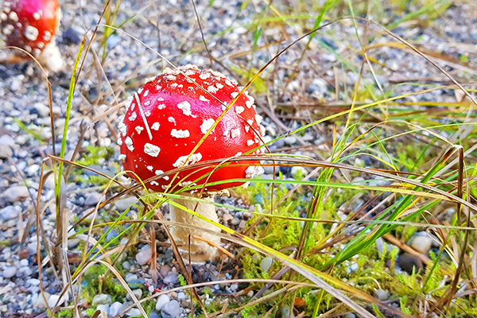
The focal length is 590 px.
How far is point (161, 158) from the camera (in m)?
0.278
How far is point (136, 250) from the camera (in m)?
0.331
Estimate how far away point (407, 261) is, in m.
0.333
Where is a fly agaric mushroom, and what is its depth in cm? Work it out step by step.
Pixel: (179, 134)
Edge pixels: (184, 66), (199, 261)
Span in the image = √((199 − 184)² + (261 − 66)²) = 196 px
Real span ≈ 9.3 cm
Distance from the camera = focal length × real span ÷ span in the image = 590 × 9.3 ÷ 196 = 28.0 cm
